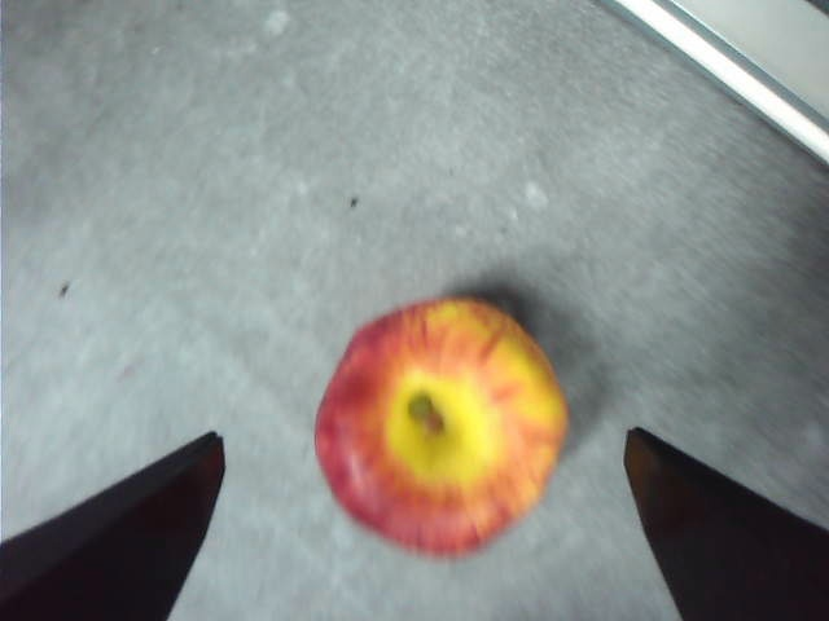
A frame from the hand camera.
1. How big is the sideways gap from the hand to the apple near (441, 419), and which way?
0.3 cm to the right
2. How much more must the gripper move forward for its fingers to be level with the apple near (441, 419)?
approx. 3.0 cm
